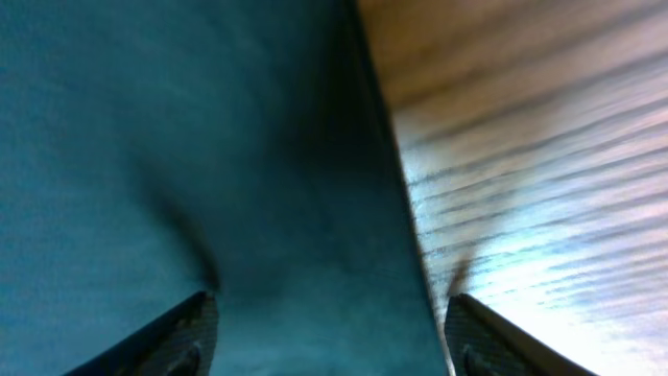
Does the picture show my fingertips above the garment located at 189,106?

No.

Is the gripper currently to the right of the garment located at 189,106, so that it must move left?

Yes.

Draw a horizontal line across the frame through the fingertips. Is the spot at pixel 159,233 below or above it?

Above.

